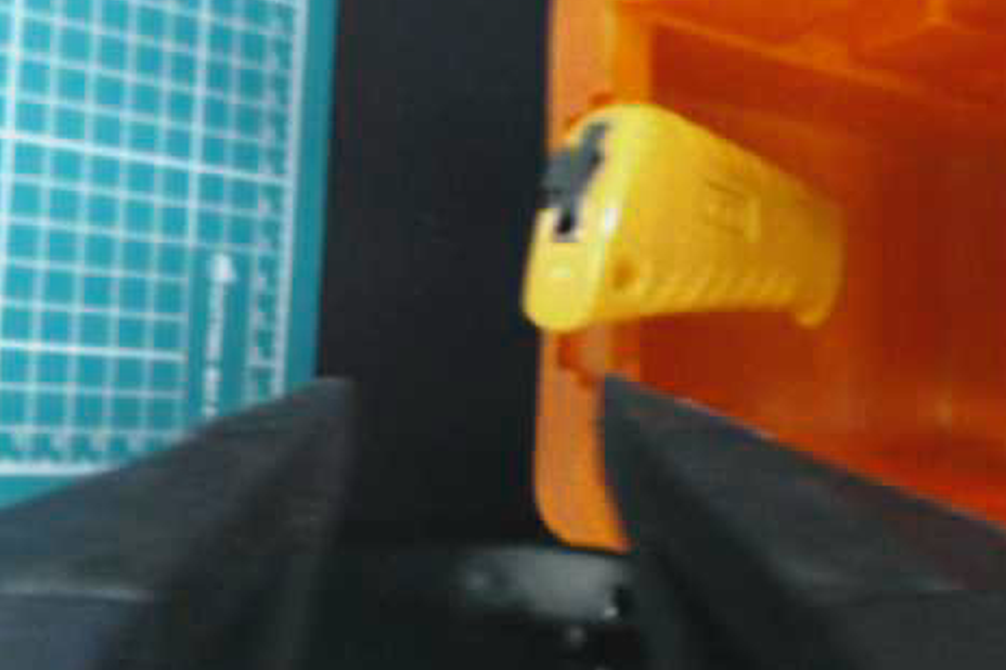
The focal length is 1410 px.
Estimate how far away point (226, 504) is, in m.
0.102
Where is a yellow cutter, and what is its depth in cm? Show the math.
Pixel: (684, 241)
Opposite edges: (678, 116), (685, 313)
Span in the image = √((685 − 678)² + (313 − 116)²) = 197 px
True span ≈ 3.3 cm
Distance = focal length × true span ÷ span in the image = 1410 × 3.3 ÷ 197 = 23.6 cm
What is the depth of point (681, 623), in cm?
13.0
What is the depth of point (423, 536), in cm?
40.7
